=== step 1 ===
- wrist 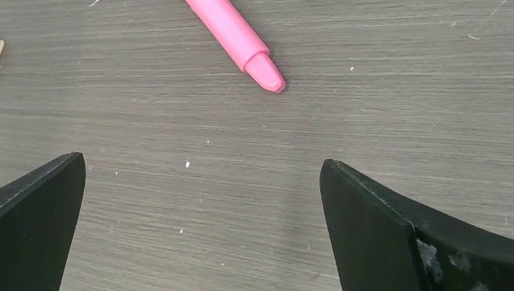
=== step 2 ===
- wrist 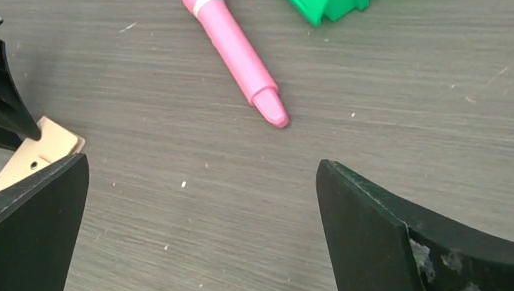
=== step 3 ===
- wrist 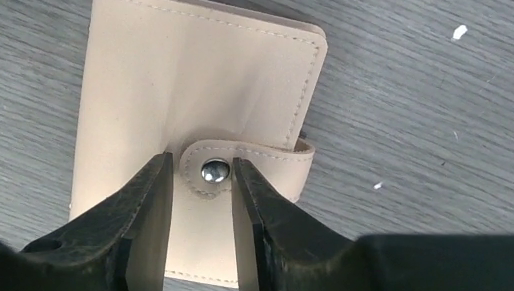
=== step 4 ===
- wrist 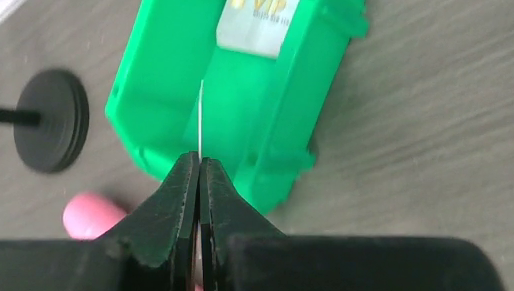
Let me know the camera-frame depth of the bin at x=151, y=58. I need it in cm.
roughly 28.1 centimetres
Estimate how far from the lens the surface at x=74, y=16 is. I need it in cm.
roughly 42.6 centimetres
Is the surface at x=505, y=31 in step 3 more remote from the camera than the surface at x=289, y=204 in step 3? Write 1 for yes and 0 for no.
1
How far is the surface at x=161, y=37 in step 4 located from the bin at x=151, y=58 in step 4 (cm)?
roughly 1.6 centimetres
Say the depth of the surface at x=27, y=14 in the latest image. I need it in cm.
roughly 46.9 centimetres
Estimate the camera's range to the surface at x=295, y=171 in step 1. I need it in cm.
roughly 38.1 centimetres
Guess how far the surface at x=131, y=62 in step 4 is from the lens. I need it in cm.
roughly 26.9 centimetres
